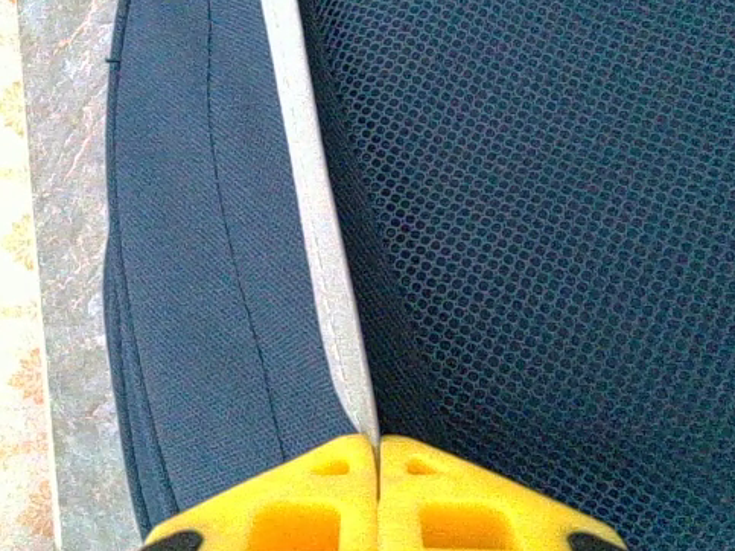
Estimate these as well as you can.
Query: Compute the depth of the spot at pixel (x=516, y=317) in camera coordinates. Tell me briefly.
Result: Looks like 10.1 cm.
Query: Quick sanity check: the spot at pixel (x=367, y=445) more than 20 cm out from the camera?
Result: No.
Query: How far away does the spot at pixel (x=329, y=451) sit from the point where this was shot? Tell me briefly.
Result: 8.5 cm or so.
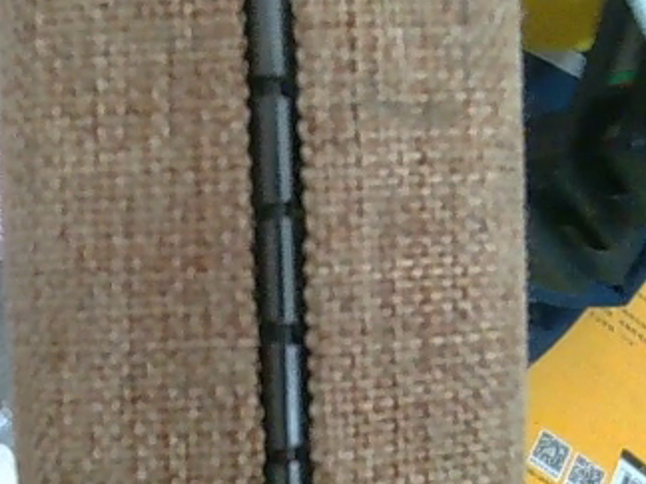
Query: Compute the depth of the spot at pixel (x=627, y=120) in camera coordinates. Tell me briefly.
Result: Looks like 21.4 cm.
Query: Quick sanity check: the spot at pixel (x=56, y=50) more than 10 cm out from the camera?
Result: No.
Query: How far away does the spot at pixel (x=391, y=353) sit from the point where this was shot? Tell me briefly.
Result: 5.7 cm or so.
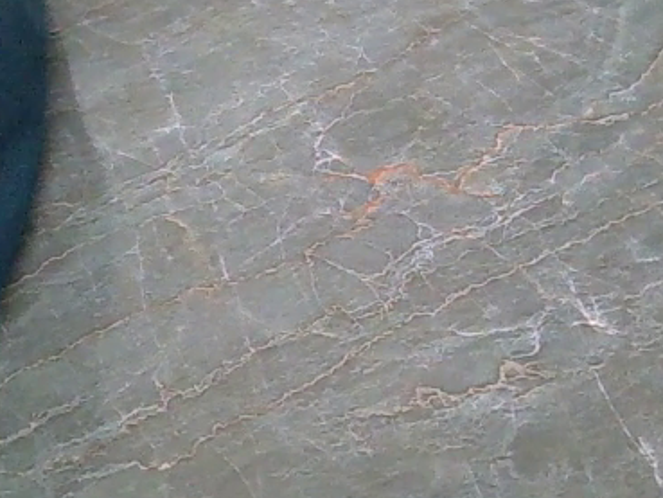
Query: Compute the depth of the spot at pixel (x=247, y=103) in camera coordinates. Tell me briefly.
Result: Looks like 26.8 cm.
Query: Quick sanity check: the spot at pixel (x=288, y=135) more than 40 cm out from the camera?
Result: No.
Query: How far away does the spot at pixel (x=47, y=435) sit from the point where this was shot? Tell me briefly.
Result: 17.9 cm or so.
